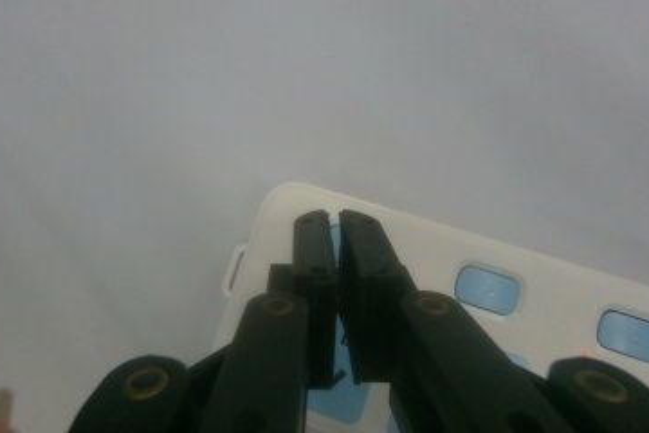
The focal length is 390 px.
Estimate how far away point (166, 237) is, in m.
0.159
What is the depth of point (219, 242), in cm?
15.7
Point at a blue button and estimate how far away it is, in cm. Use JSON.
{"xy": [631, 336], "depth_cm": 11.3}
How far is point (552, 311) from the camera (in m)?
0.116
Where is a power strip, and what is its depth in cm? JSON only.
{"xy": [556, 311], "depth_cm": 11.5}
